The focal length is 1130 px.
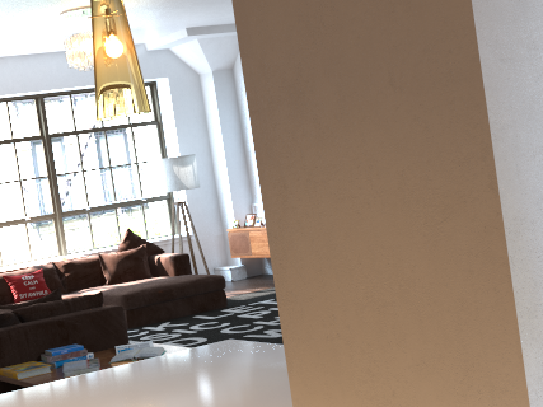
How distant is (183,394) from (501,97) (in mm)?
1492

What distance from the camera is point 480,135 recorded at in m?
1.69

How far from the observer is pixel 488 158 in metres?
1.68

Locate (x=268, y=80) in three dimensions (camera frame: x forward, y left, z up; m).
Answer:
(2.09, 0.01, 0.23)

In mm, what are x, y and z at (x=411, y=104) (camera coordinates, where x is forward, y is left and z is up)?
(1795, -214, 153)

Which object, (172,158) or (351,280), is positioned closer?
(351,280)

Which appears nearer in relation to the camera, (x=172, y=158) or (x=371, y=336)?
(x=371, y=336)

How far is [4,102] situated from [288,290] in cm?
1123

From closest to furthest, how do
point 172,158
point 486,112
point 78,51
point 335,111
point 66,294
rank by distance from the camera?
point 486,112 < point 335,111 < point 78,51 < point 66,294 < point 172,158

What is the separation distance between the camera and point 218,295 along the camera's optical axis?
36.6 ft

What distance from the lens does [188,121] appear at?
1382 cm

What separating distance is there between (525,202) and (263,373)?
1485 millimetres

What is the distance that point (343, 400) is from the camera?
6.72ft

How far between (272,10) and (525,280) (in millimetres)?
685

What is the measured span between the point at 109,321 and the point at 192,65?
21.3 ft

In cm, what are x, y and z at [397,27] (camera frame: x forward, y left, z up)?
(179, -19, 27)

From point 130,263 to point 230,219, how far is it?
2304 mm

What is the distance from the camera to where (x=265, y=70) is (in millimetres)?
2097

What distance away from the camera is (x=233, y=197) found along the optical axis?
13781mm

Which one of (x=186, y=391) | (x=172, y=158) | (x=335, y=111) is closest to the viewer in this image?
(x=335, y=111)

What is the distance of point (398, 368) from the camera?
191cm

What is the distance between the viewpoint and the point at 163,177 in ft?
42.6

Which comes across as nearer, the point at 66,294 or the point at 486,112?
the point at 486,112
